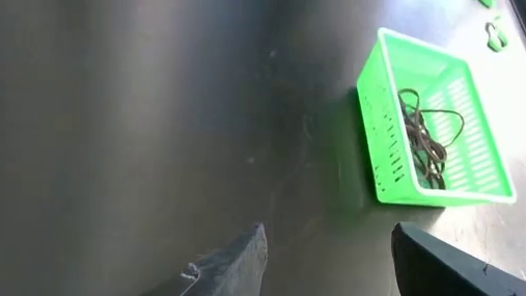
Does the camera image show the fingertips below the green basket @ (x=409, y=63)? yes
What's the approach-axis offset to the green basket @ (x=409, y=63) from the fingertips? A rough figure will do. 24 cm
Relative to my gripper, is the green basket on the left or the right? right
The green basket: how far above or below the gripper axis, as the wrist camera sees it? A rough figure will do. up 5 cm
